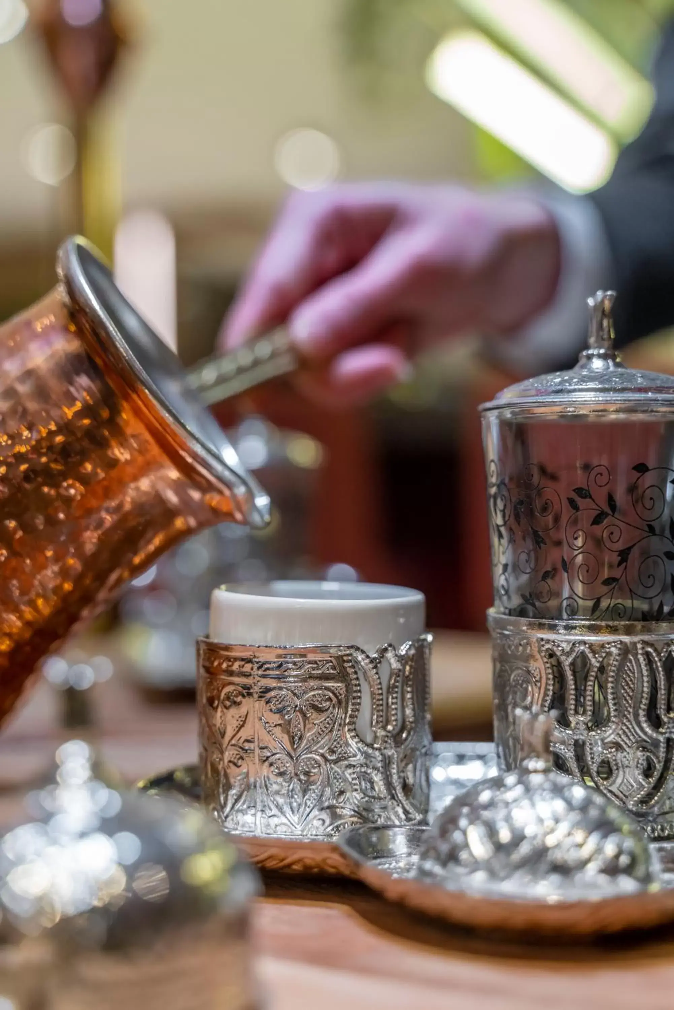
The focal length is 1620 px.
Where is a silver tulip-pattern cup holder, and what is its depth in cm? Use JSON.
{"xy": [314, 711], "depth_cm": 43.0}
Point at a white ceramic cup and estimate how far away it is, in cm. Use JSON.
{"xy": [319, 619], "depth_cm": 43.3}
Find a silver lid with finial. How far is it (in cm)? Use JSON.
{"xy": [536, 834], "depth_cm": 37.8}
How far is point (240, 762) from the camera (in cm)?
43.6
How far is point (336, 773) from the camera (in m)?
0.433
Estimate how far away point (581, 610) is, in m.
0.437
